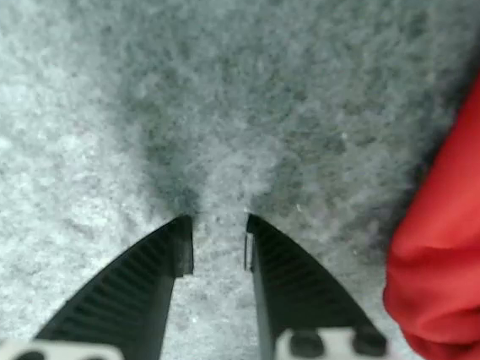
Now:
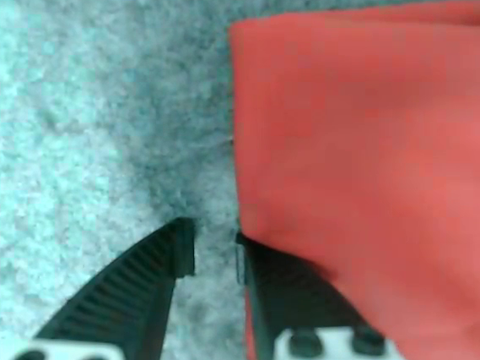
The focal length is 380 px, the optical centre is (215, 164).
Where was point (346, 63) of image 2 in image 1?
out of view
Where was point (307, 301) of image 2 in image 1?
on the gripper
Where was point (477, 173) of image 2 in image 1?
out of view
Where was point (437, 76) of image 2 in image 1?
out of view
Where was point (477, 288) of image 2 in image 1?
out of view
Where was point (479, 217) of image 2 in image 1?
out of view
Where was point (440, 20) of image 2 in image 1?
out of view
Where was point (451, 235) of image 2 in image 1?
out of view
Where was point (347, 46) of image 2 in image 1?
out of view
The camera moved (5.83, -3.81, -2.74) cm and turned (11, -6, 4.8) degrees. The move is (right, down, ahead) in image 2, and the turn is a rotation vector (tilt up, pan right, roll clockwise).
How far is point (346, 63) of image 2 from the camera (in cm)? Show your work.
In image 1: out of view, so can't triangulate
Depth ≈ 9.9 cm
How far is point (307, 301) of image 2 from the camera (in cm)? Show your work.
In image 1: it moves with the camera, so can't triangulate
Depth ≈ 8.6 cm
